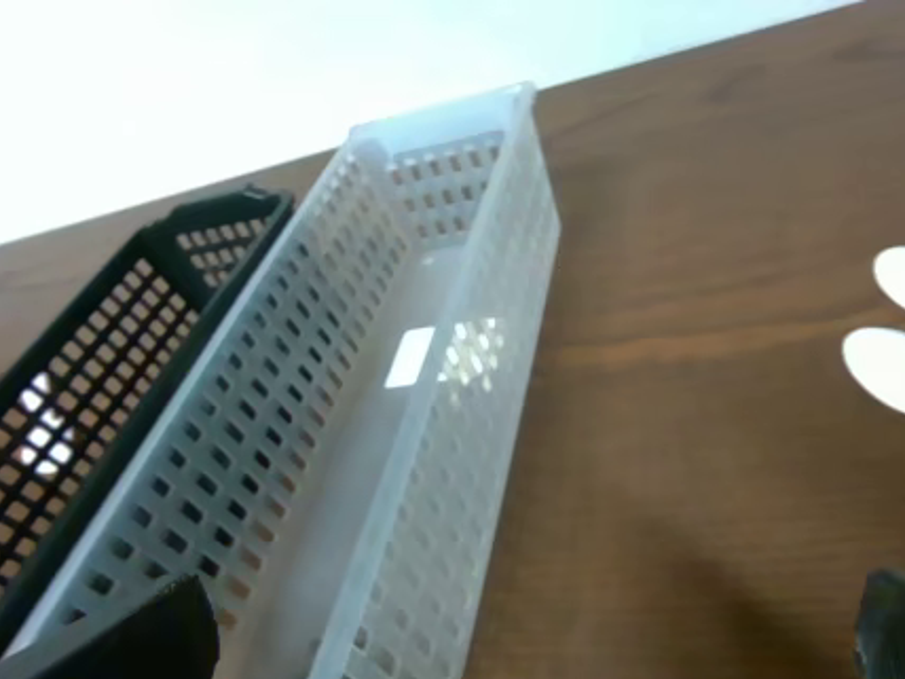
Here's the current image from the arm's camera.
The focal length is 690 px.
**Assuming the gripper stays put, which way should the white bin seen at [309, 487] be moved to align with it? Choose left or right.
[A] right
[B] left**
[A] right

**Would the fingertips undershoot the white bin seen at [309, 487] if the gripper advanced 50 cm?
[A] Yes
[B] No**
[B] No

